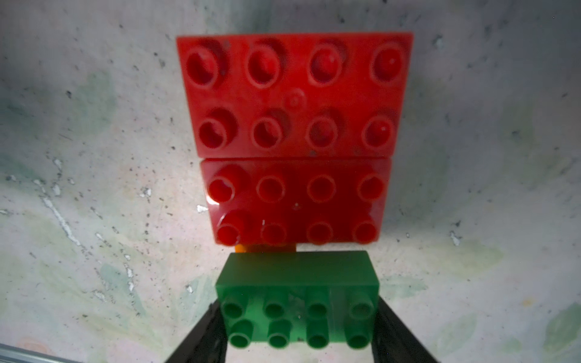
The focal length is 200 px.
Getting the fingertips onto the dark green lego brick at (x=301, y=296) requires moving 2 millimeters right, 21 millimeters up and 12 millimeters back.
